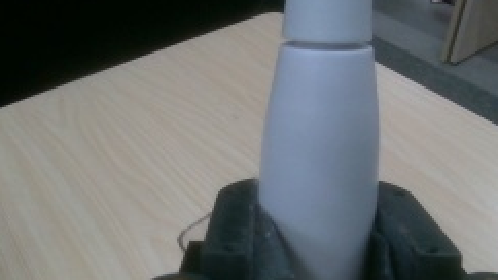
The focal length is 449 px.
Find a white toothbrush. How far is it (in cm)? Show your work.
Position in the image: (317, 194)
Opposite edges: (260, 184), (377, 186)
Apparent span = sqrt((377 - 260)^2 + (186 - 184)^2) = 117 px
Actual span ≈ 2.3 cm
Distance from the camera = focal length * actual span / apparent span = 449 * 2.3 / 117 = 8.8 cm
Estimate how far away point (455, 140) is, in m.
0.448
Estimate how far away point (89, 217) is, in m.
0.388
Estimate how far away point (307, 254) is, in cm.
8.8
